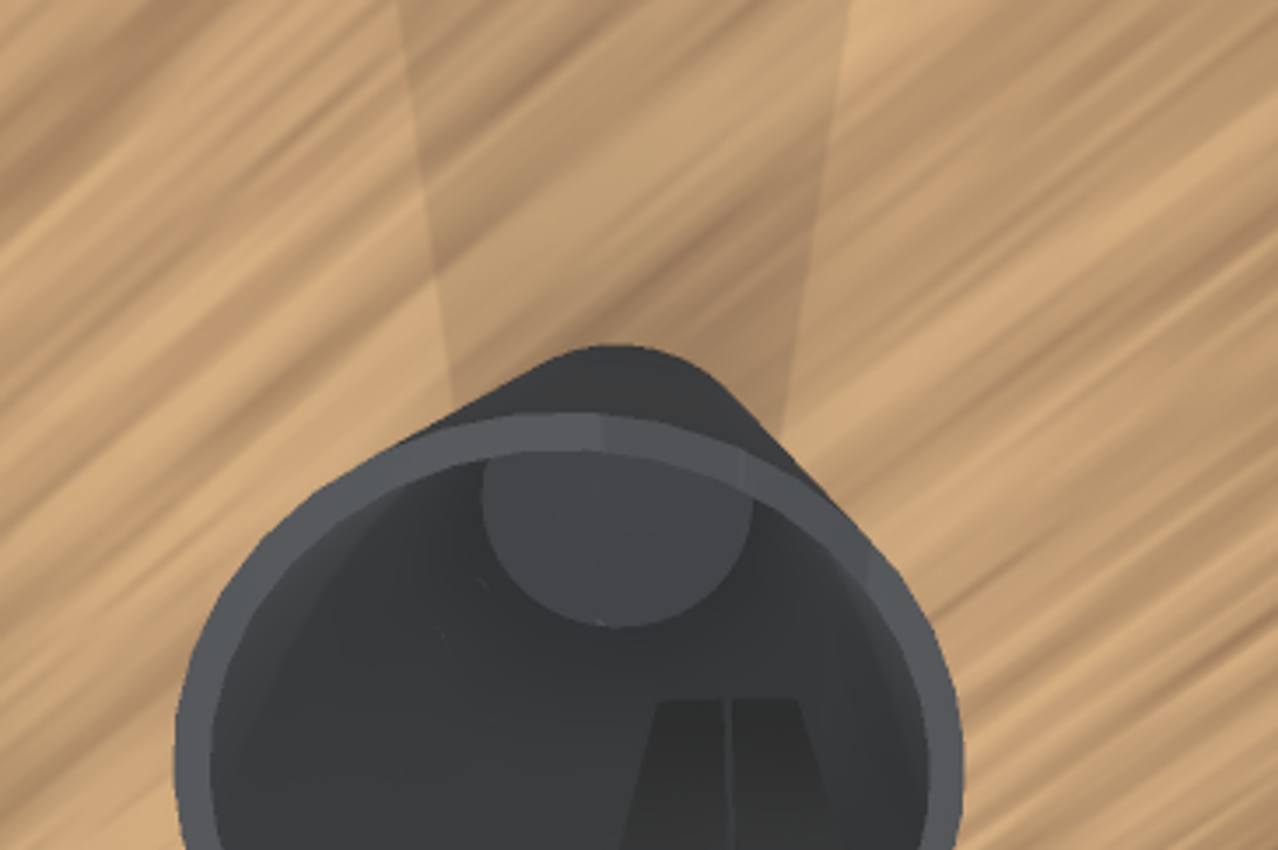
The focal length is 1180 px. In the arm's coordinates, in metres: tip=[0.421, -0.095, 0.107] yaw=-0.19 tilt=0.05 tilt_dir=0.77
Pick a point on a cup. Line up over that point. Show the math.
Cup: at (516, 697)
Where the gripper would land: (710, 524)
Error right in the image: about -0.028 m
Error up in the image: about -0.015 m
Image right, in the arm's axes = (cos(yaw), sin(yaw)) = (cos(-0.19), sin(-0.19)) = (0.982, -0.189)
Image up, in the arm's axes = (-sin(yaw), cos(yaw)) = (0.189, 0.982)
Move = error right * image right + error up * image up = -0.028 * (0.982, -0.189) + (-0.015) * (0.189, 0.982) = (-0.030, -0.009) m
Target = tip + move = (0.421, -0.095) + (-0.030, -0.009) = (0.391, -0.104) m
Length of the move = sqrt((-0.030)^2 + (-0.009)^2) = 0.031 m
Lined up already (within 0.02 m)? 0.031 >= 0.02, so no
